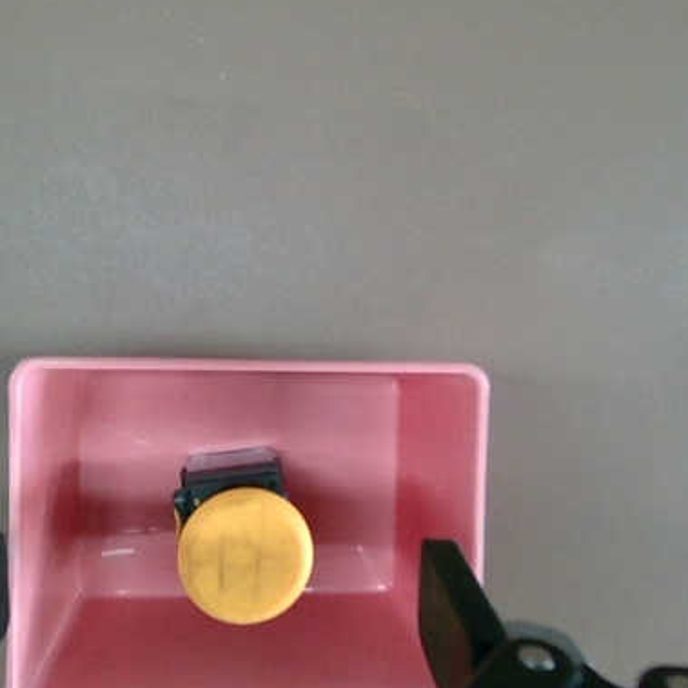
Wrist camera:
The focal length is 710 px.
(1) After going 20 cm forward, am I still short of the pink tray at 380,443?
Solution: nope
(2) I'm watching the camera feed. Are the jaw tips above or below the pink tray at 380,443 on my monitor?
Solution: In the image, the jaw tips are below the pink tray at 380,443.
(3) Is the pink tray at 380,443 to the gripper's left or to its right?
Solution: Measured against the claw, the pink tray at 380,443 lies right.
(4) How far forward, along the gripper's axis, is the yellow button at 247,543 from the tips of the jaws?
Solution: Along where the gripper points, the separation between its tips and the yellow button at 247,543 is 32 mm.
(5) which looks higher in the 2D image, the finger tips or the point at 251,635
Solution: The finger tips are higher in the 2D image.
